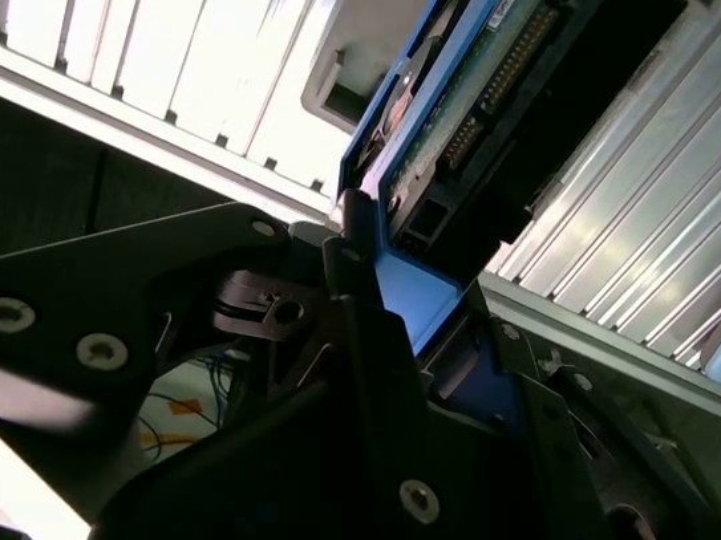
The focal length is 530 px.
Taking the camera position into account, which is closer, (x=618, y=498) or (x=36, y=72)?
(x=618, y=498)

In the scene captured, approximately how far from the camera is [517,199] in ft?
0.412

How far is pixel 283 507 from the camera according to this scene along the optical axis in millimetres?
64

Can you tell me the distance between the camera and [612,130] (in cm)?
40.3

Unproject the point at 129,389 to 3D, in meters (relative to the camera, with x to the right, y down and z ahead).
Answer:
(-0.030, 0.015, 0.067)

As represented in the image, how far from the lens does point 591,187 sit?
0.427 meters

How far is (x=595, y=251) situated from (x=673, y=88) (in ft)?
0.460

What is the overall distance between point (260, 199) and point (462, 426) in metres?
0.361

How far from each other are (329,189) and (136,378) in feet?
1.200

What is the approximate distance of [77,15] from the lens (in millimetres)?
357

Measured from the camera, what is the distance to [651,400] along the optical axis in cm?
166.7

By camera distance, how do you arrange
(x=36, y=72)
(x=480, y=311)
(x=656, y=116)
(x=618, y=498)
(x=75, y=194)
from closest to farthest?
(x=618, y=498) → (x=480, y=311) → (x=36, y=72) → (x=656, y=116) → (x=75, y=194)

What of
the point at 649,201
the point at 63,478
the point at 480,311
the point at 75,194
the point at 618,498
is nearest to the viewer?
the point at 63,478

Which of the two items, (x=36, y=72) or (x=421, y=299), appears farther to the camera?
(x=36, y=72)

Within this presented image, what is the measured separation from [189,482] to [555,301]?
1.543 feet

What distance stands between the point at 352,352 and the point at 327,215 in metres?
0.353

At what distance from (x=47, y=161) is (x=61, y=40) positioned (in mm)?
1025

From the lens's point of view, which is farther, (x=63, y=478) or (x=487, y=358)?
(x=487, y=358)

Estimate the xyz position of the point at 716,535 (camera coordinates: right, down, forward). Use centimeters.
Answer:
(6.3, 4.7, 9.0)

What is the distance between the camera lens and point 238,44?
0.368 meters

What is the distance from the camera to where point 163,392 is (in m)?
1.438

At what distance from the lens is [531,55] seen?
0.113m

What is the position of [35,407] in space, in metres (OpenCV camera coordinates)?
(-0.041, 0.017, 0.064)
